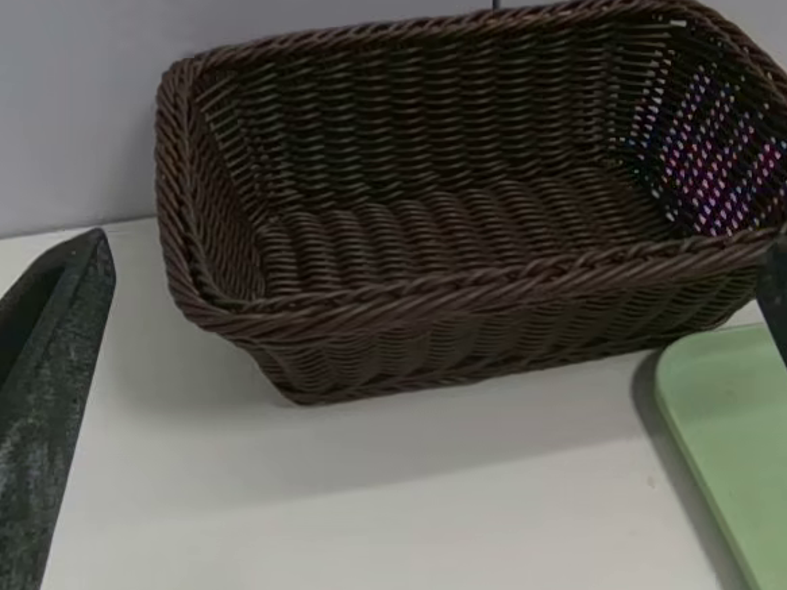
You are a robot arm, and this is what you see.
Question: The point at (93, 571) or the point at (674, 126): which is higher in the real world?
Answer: The point at (674, 126)

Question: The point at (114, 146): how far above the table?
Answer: Approximately 5.5 cm

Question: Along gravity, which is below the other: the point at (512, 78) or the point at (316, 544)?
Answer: The point at (316, 544)

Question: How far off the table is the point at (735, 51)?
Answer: Approximately 10.4 cm

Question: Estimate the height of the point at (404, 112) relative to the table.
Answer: Approximately 6.4 cm

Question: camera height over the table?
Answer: Approximately 33.2 cm

